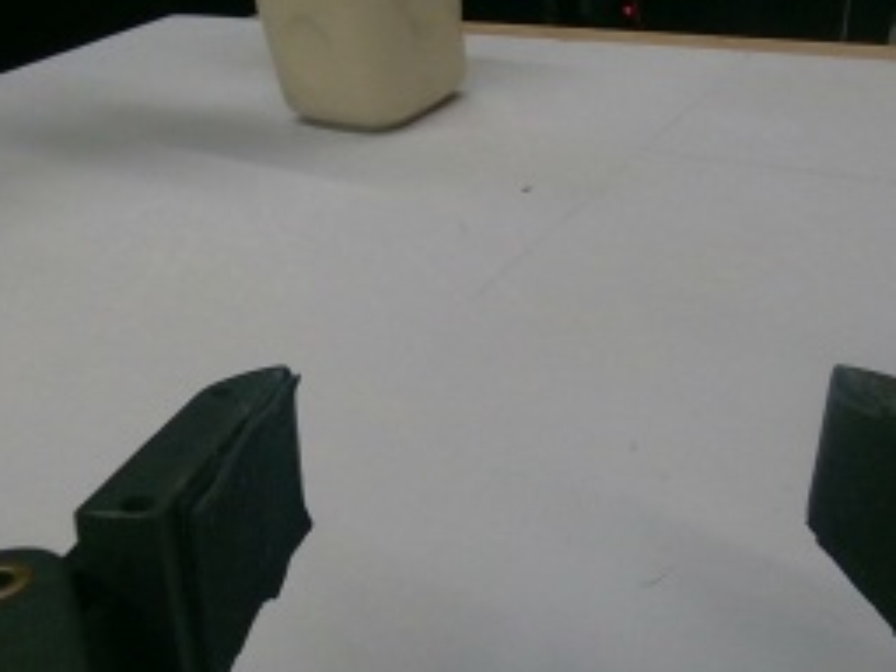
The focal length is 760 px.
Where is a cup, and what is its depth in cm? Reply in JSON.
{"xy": [358, 47], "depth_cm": 35.0}
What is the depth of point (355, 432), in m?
0.205
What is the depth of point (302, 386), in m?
0.221
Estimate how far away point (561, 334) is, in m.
0.231
